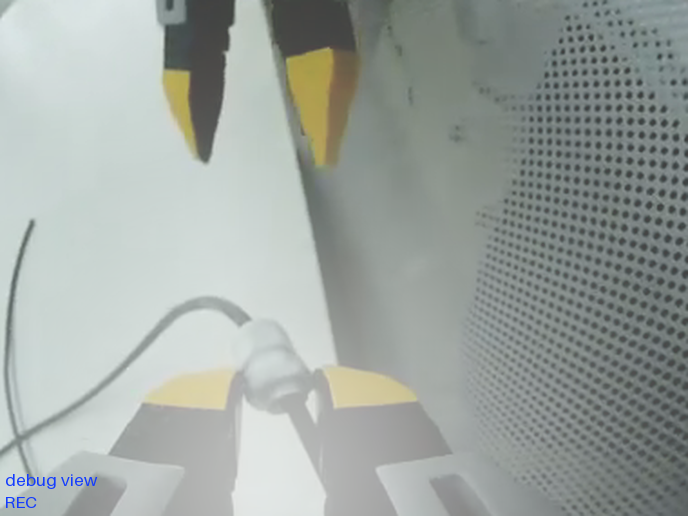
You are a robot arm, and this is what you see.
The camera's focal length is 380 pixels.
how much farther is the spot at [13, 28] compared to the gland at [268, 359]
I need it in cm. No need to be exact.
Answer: Around 63 centimeters
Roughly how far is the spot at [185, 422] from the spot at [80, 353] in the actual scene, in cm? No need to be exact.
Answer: Around 27 centimeters
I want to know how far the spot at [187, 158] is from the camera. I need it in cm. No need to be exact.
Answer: Around 34 centimeters
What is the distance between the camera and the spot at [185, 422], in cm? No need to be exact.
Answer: Around 8 centimeters
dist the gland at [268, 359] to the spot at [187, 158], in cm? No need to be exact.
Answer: Around 29 centimeters
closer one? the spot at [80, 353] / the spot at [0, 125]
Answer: The spot at [80, 353]
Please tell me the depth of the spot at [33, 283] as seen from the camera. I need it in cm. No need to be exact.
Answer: Around 30 centimeters
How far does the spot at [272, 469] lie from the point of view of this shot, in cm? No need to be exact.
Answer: Around 22 centimeters
